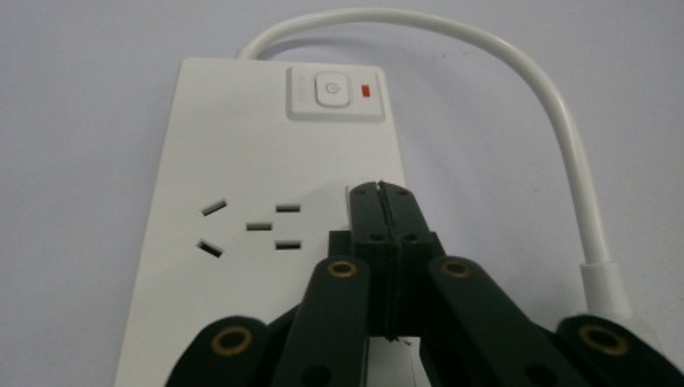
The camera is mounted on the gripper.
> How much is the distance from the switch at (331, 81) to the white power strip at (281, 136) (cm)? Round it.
Somewhere around 3 centimetres.
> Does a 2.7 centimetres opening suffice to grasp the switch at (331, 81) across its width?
Yes
